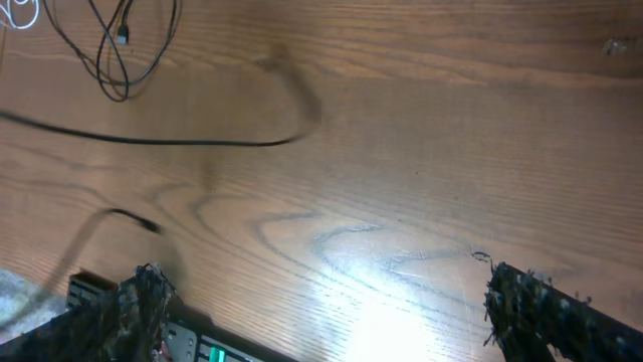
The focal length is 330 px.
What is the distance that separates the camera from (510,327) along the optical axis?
85 millimetres

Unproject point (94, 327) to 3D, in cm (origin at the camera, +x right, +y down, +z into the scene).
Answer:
(-4.7, 3.1, 6.8)

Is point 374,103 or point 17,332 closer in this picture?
point 374,103

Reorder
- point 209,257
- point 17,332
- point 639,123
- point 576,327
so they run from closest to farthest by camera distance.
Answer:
point 576,327 → point 639,123 → point 209,257 → point 17,332

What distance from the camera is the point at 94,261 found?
0.582 metres

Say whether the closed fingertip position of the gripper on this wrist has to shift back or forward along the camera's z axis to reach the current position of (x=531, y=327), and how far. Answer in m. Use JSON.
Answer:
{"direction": "back", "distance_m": 0.017}

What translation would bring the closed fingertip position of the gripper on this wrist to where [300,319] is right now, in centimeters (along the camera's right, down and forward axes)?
(-2.3, 15.0, 33.7)

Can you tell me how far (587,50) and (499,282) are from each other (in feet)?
1.174

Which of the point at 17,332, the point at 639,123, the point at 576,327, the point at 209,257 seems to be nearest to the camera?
the point at 576,327

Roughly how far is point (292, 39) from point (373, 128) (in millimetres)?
170

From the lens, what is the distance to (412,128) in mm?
385

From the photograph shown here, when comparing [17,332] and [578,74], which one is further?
[17,332]

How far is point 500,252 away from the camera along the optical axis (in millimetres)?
347

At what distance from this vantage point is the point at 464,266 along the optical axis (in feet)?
1.182

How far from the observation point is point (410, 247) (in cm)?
38.2

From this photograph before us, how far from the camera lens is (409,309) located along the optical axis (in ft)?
1.249

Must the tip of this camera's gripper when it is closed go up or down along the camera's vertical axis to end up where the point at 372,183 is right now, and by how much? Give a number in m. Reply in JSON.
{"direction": "up", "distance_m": 0.030}

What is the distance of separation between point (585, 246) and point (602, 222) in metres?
0.028

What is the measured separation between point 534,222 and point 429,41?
23.1 centimetres

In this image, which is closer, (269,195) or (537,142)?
(537,142)

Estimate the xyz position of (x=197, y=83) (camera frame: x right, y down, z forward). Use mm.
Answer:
(-188, -149, 505)

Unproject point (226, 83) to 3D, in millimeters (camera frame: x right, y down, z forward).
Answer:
(-137, -142, 484)

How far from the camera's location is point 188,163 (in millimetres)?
507

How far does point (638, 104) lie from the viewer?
12.14 inches

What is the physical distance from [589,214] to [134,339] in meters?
0.395

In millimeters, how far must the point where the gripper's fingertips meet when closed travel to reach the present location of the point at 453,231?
311

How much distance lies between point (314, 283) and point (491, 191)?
0.239m
